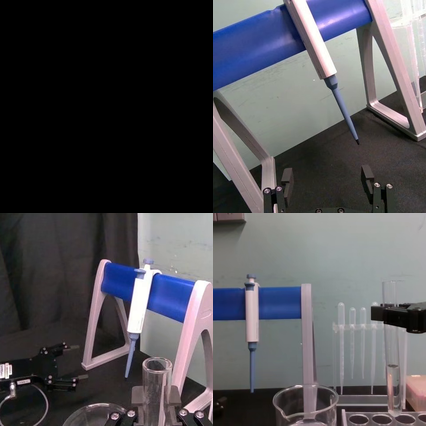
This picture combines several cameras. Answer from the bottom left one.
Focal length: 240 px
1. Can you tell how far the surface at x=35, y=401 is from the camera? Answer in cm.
52.6
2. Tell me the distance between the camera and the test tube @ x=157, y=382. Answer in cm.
13.5
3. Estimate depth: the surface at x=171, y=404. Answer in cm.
13.9
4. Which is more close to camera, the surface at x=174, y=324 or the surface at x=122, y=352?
surface at x=122, y=352
